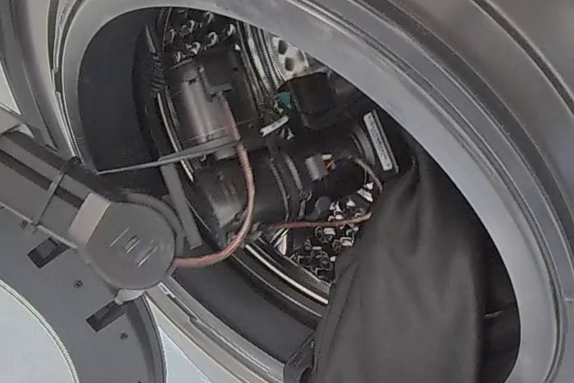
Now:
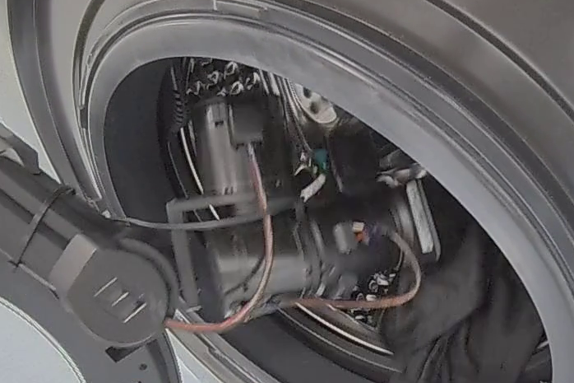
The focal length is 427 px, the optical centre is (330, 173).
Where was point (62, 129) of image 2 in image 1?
[37, 91]
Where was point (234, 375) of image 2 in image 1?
[218, 346]
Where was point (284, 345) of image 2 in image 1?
[265, 312]
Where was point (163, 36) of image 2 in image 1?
out of view
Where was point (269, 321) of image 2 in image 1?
[250, 290]
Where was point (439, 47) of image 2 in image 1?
out of view
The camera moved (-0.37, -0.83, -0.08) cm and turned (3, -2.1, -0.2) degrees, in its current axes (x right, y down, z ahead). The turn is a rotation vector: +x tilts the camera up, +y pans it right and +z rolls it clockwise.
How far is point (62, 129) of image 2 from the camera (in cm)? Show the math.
Match in image 1: (37, 91)
Lens distortion: too large to triangulate
Depth by eye ≈ 28.1 cm
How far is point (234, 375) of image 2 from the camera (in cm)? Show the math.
Match in image 1: (218, 346)
Lens distortion: too large to triangulate
Depth by eye ≈ 38.9 cm
